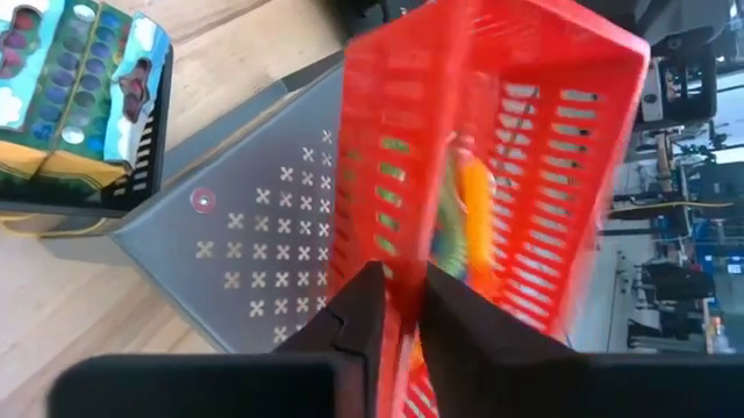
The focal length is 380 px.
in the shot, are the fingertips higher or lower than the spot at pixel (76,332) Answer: In the shot, the fingertips appear higher than the spot at pixel (76,332).
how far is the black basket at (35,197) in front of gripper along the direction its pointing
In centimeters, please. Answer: Along the tool axis, the black basket at (35,197) sits beyond the tool tip by 7.9 centimeters.
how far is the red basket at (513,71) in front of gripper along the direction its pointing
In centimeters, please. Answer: Along the tool axis, the red basket at (513,71) sits beyond the tool tip by 8.5 centimeters.
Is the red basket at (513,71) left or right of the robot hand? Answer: For alignment with the red basket at (513,71), the direction of travel is right.
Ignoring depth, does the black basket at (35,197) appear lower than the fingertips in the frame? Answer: No.
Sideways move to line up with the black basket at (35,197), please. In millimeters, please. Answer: Seen from the wrist camera, the black basket at (35,197) is offset from the fingertips by 177 millimeters to the left.
